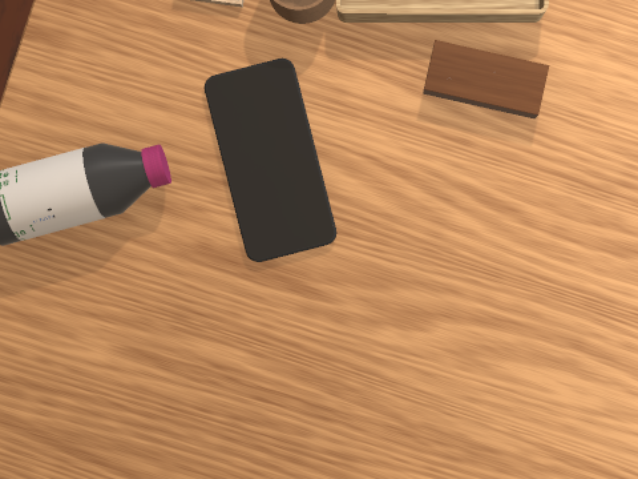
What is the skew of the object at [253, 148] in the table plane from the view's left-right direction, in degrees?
Approximately 76°.
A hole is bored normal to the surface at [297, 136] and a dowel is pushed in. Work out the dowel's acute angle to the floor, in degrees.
Approximately 90°.
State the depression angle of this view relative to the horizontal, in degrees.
Approximately 87°.
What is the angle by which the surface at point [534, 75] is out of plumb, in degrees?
Approximately 90°.
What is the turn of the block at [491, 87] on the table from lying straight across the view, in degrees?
Approximately 13°.
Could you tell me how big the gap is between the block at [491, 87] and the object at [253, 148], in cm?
Approximately 9 centimetres.
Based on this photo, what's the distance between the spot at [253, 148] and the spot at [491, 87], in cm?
Approximately 18 centimetres.
